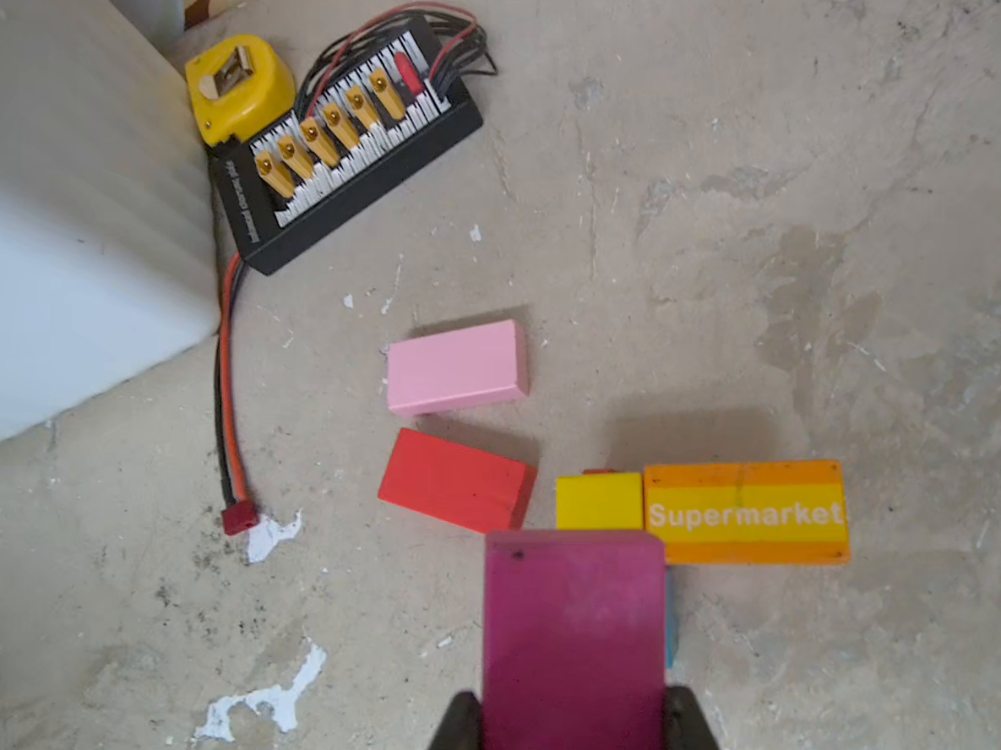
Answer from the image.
I'd like the distance from the camera to the magenta bar at pixel (573, 627). Round it. Reply in plain English.
3 inches.
Between the magenta bar at pixel (573, 627) and the pink bar at pixel (456, 366), how far is it? Round it. Reply in plain English.
7 inches
Quick check: the pink bar at pixel (456, 366) wider than 0.7 inches? True or false?
true
Say which is more distant from the camera: the red bar at pixel (456, 480) or the orange block at pixel (746, 513). Reply in plain English.
My answer is the red bar.
Kindly provide the distance between the orange block at pixel (746, 513) and the red bar at pixel (456, 480). Round it. Reply in plain English.
My estimate is 4 inches.
